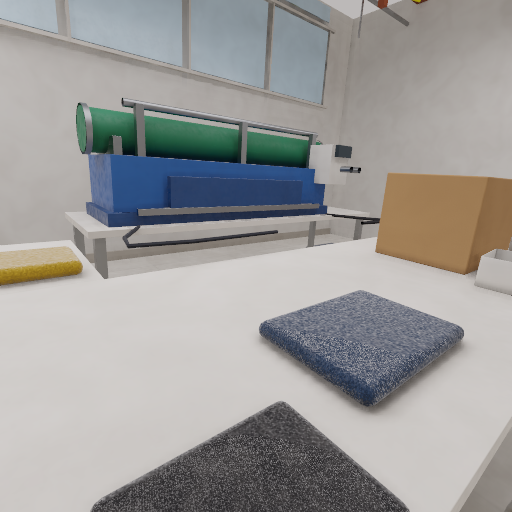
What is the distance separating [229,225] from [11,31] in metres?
3.070

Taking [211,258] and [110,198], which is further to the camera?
[211,258]

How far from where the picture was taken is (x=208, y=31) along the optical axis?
14.222 feet

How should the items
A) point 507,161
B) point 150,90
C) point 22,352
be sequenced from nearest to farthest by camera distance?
point 22,352, point 150,90, point 507,161

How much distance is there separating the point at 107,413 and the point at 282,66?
585.9 cm

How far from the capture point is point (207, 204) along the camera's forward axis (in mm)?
2604

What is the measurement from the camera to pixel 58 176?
3.720 meters

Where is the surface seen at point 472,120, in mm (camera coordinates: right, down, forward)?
(3312, -2073, 4761)

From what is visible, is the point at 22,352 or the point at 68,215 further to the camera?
the point at 68,215

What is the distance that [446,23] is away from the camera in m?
4.872

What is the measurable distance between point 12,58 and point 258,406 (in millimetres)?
4330

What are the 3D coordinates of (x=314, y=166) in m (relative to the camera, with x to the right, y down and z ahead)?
(0.641, -0.980, 3.409)

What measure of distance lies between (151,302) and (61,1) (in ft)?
13.457

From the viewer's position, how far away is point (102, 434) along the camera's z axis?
0.529 metres

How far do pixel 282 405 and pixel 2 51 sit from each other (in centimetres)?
438.9

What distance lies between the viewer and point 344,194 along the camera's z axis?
22.022 feet

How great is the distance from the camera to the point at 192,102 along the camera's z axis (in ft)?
14.782

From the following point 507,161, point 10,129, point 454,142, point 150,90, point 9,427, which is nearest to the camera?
point 9,427

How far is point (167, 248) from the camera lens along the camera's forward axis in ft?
15.502

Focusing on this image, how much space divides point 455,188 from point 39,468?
1814 mm

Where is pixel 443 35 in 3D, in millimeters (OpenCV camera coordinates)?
(2966, -3488, 4923)

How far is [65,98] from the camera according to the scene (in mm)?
3582

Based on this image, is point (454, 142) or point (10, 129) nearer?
point (10, 129)
